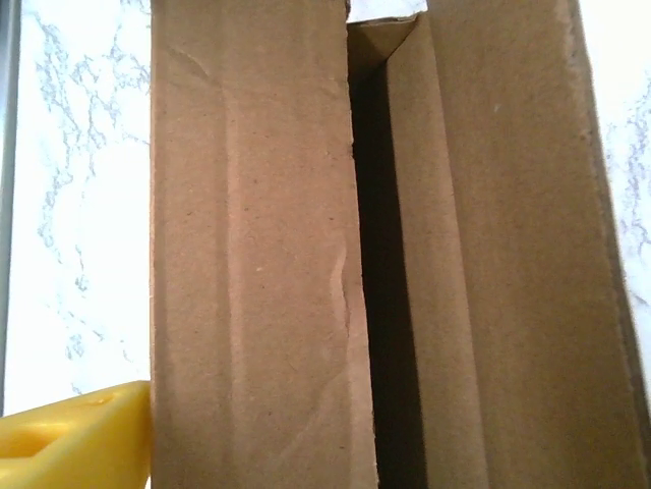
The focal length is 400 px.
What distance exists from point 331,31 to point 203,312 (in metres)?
0.064

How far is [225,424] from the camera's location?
0.236ft

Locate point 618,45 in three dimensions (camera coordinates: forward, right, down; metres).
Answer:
(0.277, 0.205, -0.141)

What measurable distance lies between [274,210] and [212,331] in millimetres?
26

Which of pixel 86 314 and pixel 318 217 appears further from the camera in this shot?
pixel 86 314

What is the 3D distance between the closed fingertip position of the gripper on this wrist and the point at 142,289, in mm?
193

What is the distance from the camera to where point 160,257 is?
0.246ft

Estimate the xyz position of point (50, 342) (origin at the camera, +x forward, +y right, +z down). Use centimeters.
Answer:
(24.3, -16.8, 5.8)

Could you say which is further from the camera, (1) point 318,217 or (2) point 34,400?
(2) point 34,400

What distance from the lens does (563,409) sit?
61mm

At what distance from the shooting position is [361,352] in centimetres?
7.6

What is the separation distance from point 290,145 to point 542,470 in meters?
0.076

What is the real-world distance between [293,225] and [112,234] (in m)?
0.218

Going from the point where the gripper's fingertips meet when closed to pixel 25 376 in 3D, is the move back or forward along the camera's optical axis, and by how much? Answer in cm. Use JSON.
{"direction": "forward", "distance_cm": 14.6}

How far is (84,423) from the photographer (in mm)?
69

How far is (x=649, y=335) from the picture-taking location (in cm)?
24.5

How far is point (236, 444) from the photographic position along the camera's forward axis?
0.235ft

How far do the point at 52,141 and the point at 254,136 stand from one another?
25.3 centimetres

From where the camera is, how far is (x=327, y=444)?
0.240 feet

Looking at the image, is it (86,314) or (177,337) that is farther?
(86,314)

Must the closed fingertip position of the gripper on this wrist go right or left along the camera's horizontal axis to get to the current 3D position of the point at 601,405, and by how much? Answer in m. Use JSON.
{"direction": "right", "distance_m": 0.038}

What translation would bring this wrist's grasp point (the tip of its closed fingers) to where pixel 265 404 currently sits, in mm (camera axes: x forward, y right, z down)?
(-20, -11, -7)

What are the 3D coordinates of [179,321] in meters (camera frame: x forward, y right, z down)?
(0.074, -0.027, 0.014)

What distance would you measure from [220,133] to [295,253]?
0.092ft

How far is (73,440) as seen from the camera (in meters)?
0.064
